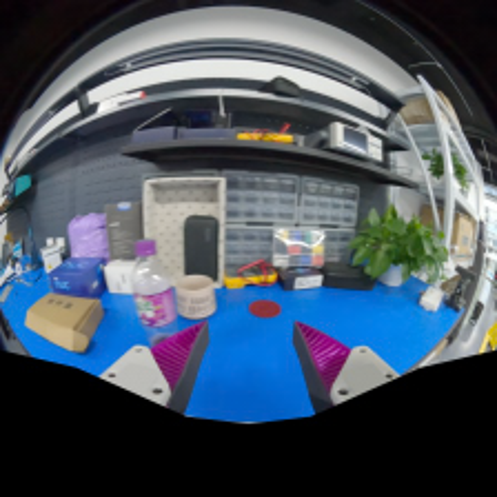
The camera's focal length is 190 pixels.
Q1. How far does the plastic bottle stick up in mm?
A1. 234

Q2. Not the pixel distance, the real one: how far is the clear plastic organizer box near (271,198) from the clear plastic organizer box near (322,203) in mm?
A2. 205

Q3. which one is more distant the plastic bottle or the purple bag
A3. purple bag

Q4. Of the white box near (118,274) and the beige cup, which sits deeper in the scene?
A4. white box

